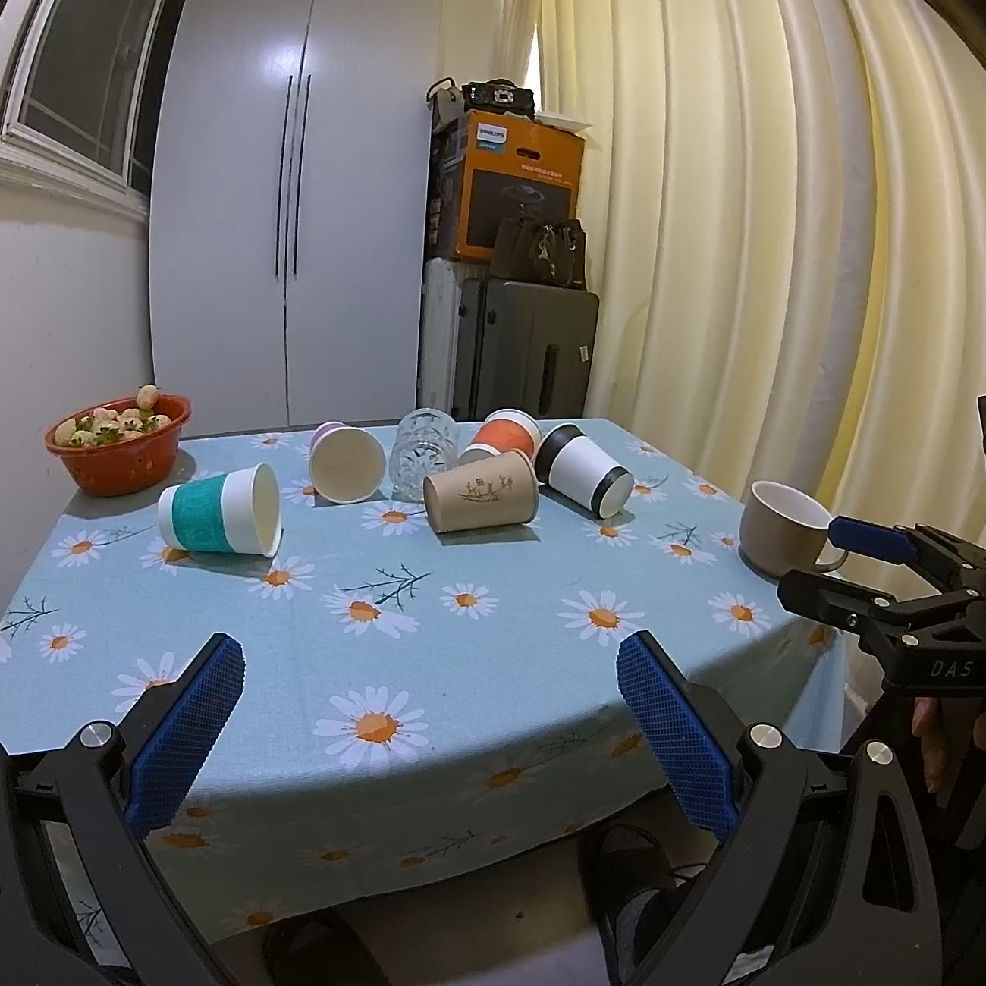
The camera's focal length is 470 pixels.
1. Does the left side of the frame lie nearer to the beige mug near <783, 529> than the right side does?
no
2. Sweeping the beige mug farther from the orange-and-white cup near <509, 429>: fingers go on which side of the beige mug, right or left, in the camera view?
left
